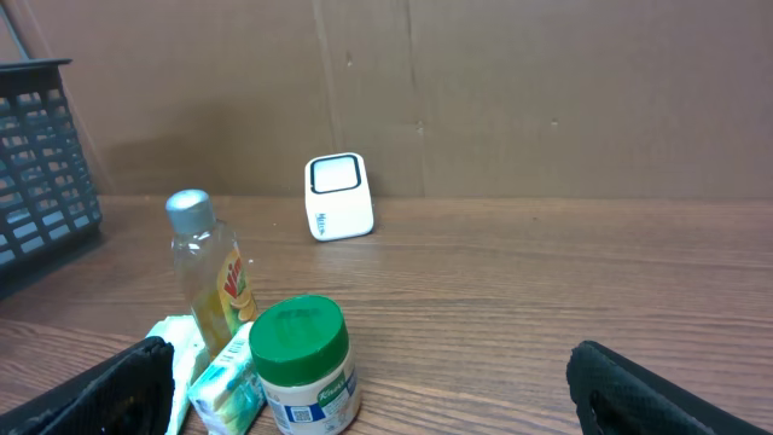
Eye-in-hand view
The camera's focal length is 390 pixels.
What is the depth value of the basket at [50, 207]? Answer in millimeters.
Depth: 553 mm.
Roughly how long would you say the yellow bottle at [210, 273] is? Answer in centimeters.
Probably 13 cm.
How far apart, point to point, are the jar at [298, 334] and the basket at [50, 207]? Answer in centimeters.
approx 52 cm
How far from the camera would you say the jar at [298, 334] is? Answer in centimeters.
Its depth is about 26 cm.
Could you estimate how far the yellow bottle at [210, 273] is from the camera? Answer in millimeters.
Its depth is about 307 mm.
